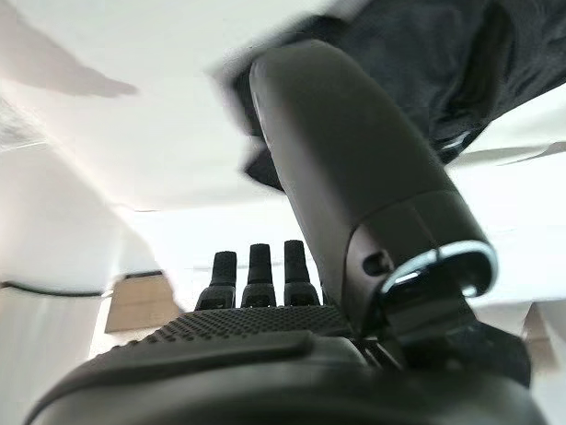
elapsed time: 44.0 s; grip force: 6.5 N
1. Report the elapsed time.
The elapsed time is 44.0 s.
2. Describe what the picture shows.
A blurry close-up shows dark gripper parts in front of a bright, whitish scene, with dark fabric at the upper right and a small brown box-like object at the lower left.
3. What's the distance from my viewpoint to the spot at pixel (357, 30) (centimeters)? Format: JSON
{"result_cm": 24.5}
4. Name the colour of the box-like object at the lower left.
Brown
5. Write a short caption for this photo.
A dark gripper reaches over a pale surface near a piece of black fabric.
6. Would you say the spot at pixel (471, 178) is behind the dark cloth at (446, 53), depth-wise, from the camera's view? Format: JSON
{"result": true}
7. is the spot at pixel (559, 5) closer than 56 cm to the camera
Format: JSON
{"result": true}
